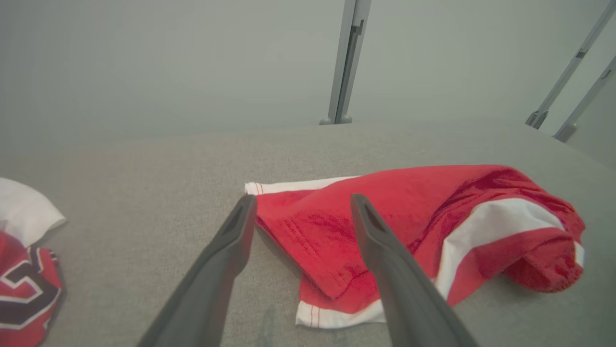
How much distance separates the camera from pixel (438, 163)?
35.0 cm.
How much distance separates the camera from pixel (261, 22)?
52.5 cm.
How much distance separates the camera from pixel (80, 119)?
51.9 cm.
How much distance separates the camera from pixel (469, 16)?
65.7 cm.
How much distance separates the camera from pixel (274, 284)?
19.1 cm.
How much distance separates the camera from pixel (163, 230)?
22.0 cm.
